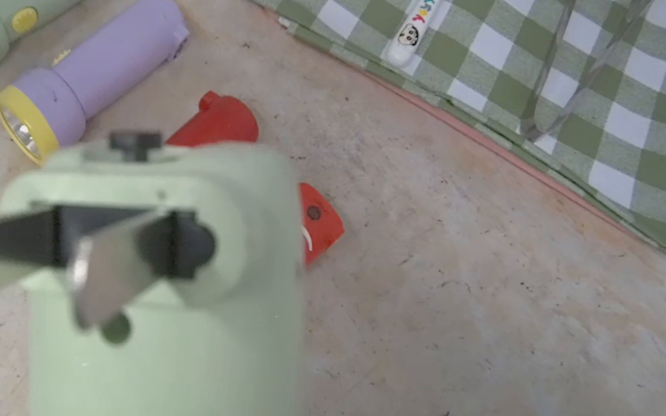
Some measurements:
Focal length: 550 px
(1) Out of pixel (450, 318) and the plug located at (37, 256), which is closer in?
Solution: plug located at (37, 256)
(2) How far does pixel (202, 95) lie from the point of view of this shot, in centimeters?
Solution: 33.1
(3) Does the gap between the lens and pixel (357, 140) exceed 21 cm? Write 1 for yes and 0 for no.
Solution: 1
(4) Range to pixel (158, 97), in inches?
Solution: 12.6
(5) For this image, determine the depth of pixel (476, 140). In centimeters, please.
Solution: 38.2
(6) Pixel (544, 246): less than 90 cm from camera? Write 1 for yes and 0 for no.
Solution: 1
